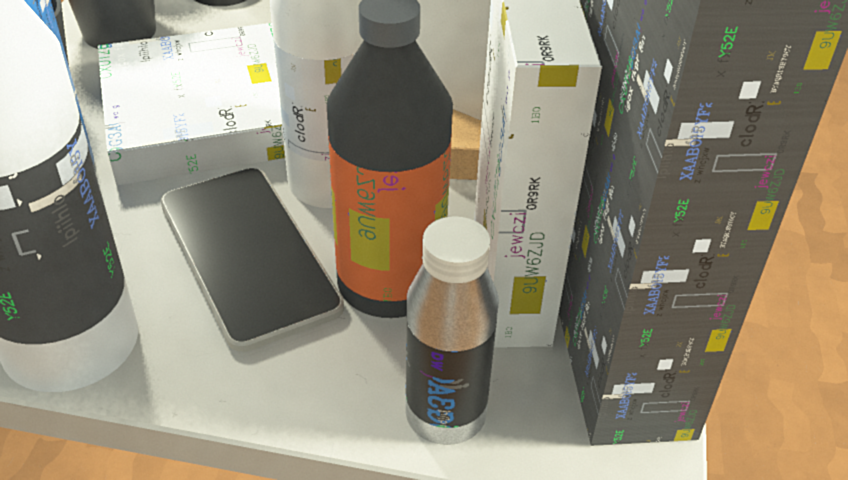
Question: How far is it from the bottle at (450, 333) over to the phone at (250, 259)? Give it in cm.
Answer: ~19.1 cm

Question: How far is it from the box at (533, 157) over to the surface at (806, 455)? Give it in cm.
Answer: ~135.6 cm

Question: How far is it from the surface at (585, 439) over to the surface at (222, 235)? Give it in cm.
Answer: ~25.7 cm

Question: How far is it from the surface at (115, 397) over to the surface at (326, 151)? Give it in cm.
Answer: ~19.5 cm

